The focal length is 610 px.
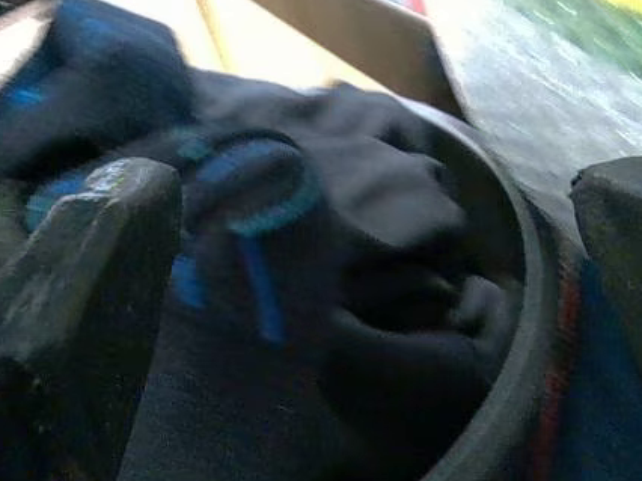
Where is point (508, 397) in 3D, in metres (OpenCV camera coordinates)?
(0.055, 0.046, 0.186)

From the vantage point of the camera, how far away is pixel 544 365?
195mm

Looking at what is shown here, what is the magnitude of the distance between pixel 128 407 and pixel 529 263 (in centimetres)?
16.3

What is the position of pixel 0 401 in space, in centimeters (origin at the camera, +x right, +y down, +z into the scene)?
(-3.0, 1.5, 5.6)

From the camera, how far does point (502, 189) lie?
0.256 m

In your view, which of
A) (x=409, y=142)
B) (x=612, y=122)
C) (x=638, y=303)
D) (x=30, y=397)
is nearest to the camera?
(x=30, y=397)

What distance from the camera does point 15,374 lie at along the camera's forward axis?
5.7 centimetres

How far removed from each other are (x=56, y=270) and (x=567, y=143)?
144 millimetres

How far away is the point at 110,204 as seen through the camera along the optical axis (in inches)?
2.98

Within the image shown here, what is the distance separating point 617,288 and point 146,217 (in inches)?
2.76

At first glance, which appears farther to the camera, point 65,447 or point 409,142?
point 409,142

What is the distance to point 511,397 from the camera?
0.609 ft

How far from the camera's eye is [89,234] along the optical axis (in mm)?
70

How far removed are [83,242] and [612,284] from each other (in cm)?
7.7

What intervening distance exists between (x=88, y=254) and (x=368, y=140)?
247 mm

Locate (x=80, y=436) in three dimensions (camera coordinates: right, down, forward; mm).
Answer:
(-26, 21, 66)

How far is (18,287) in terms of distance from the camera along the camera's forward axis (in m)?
0.062

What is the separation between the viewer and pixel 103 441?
7.1cm

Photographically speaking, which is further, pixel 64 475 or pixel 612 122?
pixel 612 122

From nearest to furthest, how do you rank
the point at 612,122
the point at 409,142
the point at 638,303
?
the point at 638,303 → the point at 612,122 → the point at 409,142

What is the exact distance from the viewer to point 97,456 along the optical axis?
0.232 ft

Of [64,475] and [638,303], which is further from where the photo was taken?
[638,303]

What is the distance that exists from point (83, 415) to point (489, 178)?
23.5 cm
